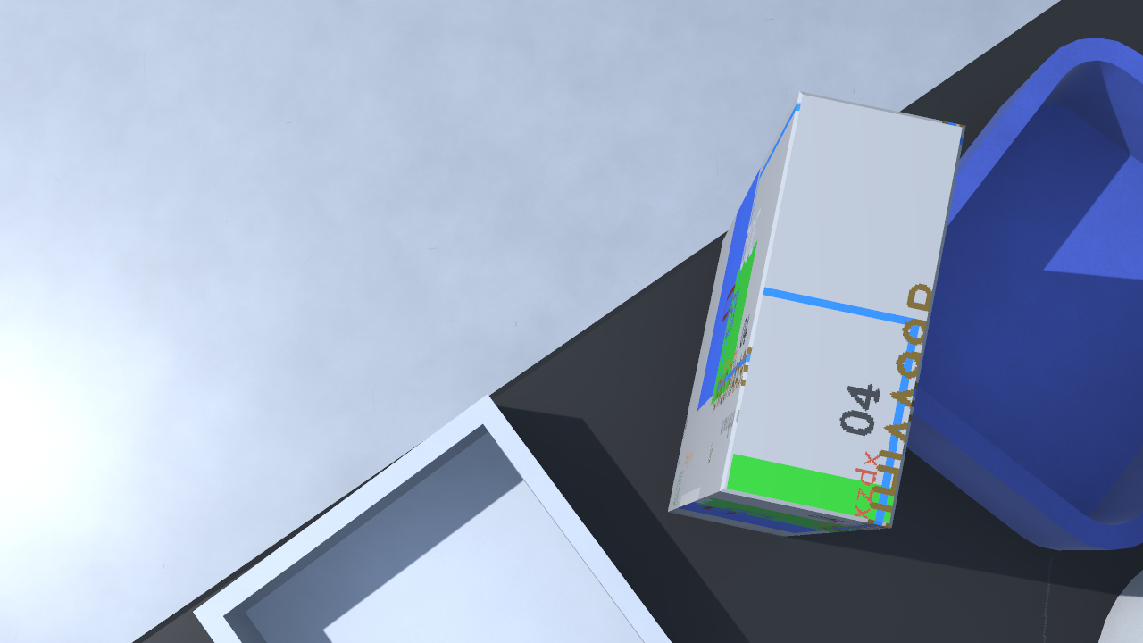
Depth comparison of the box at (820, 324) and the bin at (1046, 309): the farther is the bin.
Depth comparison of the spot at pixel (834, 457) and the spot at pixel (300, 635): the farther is the spot at pixel (300, 635).
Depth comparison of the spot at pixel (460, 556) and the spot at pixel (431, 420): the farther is the spot at pixel (431, 420).
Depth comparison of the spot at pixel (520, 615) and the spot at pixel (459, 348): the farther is the spot at pixel (459, 348).
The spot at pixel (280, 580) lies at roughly 498 mm from the camera.
